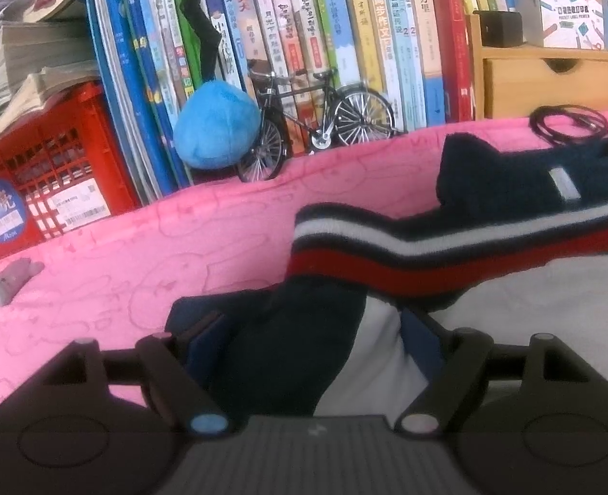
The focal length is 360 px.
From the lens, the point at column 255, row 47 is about 28.9 centimetres away.
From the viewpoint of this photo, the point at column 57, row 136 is 25.6 centimetres away.
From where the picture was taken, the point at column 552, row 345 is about 7.9 centimetres away.
